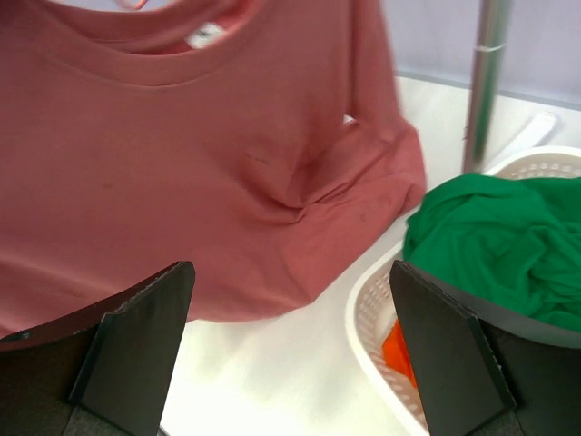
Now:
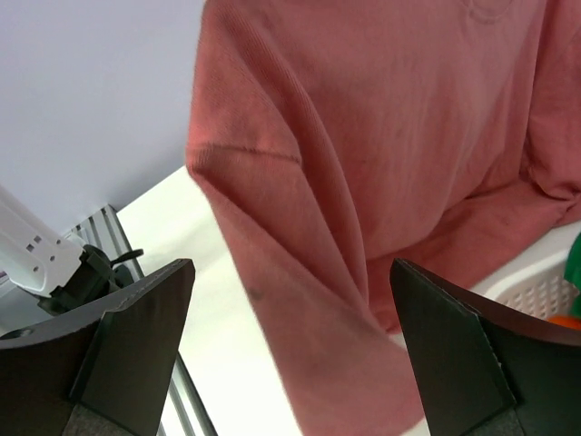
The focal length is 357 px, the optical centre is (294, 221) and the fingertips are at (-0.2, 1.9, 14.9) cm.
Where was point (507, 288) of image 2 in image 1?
[364, 283]
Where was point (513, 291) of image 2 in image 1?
[367, 284]
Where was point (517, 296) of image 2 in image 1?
[370, 287]
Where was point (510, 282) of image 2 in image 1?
[365, 278]
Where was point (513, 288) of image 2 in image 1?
[367, 283]
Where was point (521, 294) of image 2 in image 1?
[374, 285]
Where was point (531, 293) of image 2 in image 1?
[381, 282]
